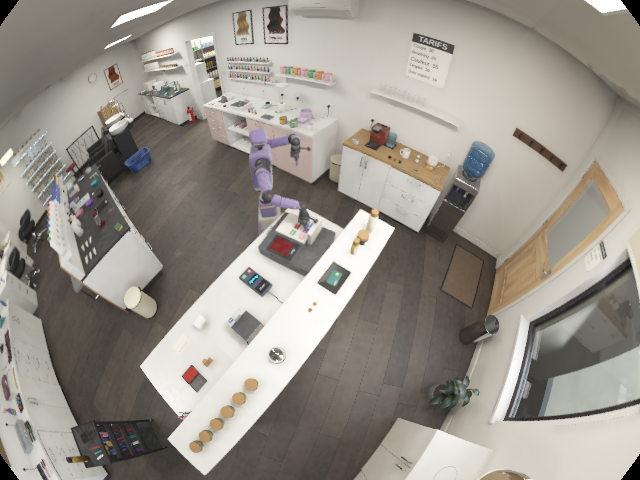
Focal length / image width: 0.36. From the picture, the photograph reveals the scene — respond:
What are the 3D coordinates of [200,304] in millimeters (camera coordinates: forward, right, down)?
(1366, -797, 430)

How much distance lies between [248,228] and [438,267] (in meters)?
2.393

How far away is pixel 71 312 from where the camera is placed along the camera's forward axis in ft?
6.132

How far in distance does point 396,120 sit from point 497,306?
2.448 meters

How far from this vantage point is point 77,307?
6.346 feet

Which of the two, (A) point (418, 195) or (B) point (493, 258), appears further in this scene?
(B) point (493, 258)

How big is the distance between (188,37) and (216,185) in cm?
342.0

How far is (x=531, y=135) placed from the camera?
1425 mm

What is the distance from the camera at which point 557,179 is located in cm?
145.3

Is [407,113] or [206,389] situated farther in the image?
[407,113]

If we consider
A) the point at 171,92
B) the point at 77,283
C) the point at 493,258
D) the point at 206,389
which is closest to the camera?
the point at 206,389

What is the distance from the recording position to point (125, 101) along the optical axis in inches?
176.58

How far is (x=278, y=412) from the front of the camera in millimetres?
1658

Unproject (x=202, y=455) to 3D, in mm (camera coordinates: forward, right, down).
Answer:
(651, -554, 1015)

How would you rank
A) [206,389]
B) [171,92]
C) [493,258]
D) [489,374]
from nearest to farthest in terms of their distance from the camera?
[206,389] → [489,374] → [493,258] → [171,92]

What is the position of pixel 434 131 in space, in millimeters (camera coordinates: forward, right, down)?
(2149, 1261, -1195)

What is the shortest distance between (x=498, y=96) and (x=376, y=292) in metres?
2.390

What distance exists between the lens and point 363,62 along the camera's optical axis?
2014 mm

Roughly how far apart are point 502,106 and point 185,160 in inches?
188.98

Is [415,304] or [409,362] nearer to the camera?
[409,362]

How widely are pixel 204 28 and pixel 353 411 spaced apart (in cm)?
589.9

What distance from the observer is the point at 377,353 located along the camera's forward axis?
6.574 ft

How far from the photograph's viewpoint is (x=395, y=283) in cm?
243.5
